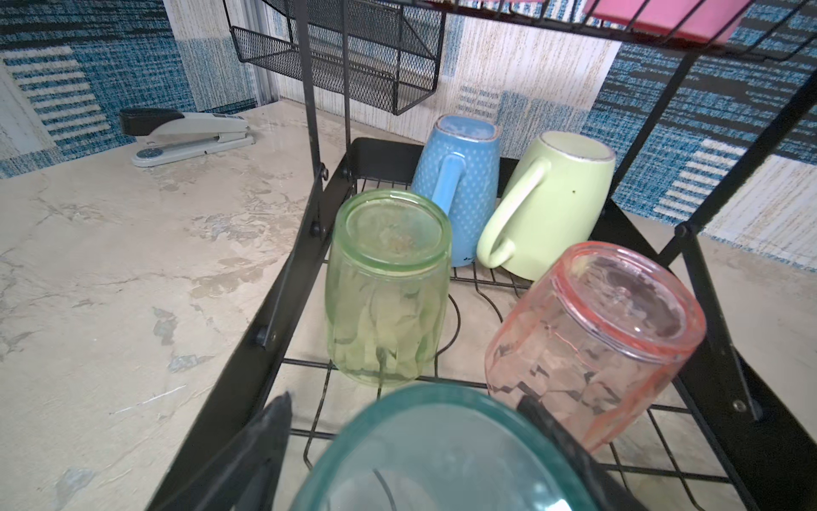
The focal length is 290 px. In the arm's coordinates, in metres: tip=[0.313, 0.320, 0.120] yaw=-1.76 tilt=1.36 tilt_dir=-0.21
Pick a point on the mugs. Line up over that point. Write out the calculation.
Mugs: pixel (552, 203)
Where the gripper would land: (387, 509)
Offset right in the image ≈ 0.113 m
Offset up in the image ≈ 0.154 m
Image right, in the arm's axes = (cos(yaw), sin(yaw)) = (cos(-1.76), sin(-1.76)) = (-0.188, -0.982)
Image up, in the arm's axes = (-sin(yaw), cos(yaw)) = (0.982, -0.188)
Move = offset right · image right + offset up · image up = 0.113 · (-0.188, -0.982) + 0.154 · (0.982, -0.188) = (0.130, -0.140) m
Target = tip + move = (0.313, 0.320) + (0.130, -0.140) = (0.443, 0.180) m
Distance to move = √(0.130² + (-0.140)²) = 0.191 m
Already lined up (within 0.02 m)? 0.191 ≥ 0.02, so no
